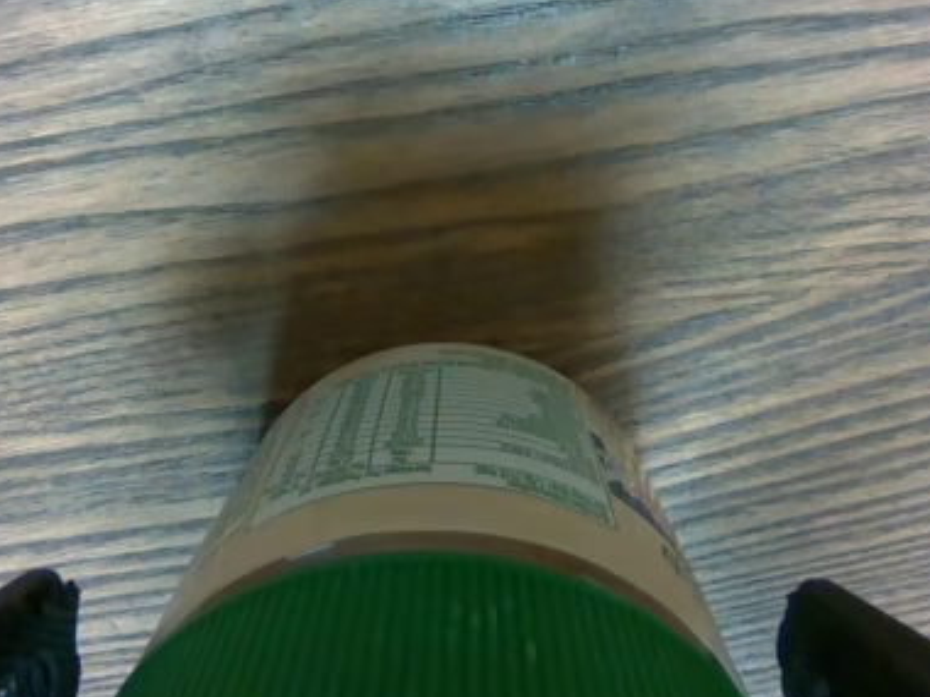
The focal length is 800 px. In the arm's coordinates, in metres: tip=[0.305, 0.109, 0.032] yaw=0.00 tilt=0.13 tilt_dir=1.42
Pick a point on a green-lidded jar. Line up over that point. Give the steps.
Green-lidded jar: pixel (439, 490)
Spot straight below the gripper: (445, 463)
Error right in the picture ≈ -0.002 m
Error up in the picture ≈ 0.023 m, after correcting for the viewing angle (in raw pixels, the point is below the landing spot)
Picture right, in the arm's axes = (cos(yaw), sin(yaw)) = (cos(0.00), sin(0.00)) = (1.000, 0.000)
Picture up, in the arm's axes = (-sin(yaw), cos(yaw)) = (0.000, 1.000)
Move = error right * picture right + error up * picture up = -0.002 * (1.000, 0.000) + 0.023 * (0.000, 1.000) = (-0.002, 0.023) m
New position = tip + move = (0.305, 0.109) + (-0.002, 0.023) = (0.303, 0.132) m
Length of the move = sqrt((-0.002)^2 + 0.023^2) = 0.023 m
Already lined up (within 0.02 m)? 0.023 >= 0.02, so no
